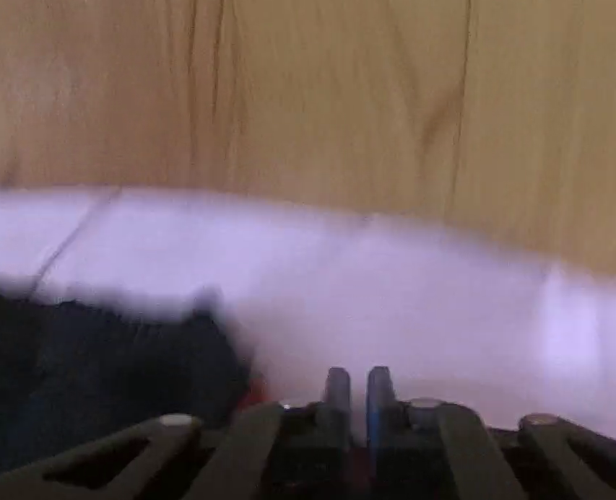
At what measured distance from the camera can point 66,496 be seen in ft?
0.197

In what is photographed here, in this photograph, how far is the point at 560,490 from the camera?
62mm

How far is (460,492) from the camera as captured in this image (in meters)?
0.062

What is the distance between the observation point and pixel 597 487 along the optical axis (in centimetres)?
5.8

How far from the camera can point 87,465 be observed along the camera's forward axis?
0.072 metres
